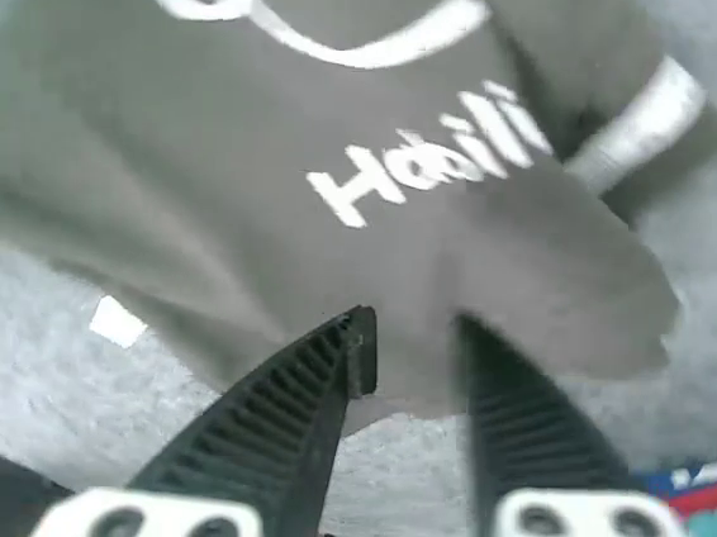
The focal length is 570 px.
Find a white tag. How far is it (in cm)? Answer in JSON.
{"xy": [114, 322], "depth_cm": 21.4}
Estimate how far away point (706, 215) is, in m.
0.181
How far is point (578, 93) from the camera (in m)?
0.155
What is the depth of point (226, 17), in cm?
14.4
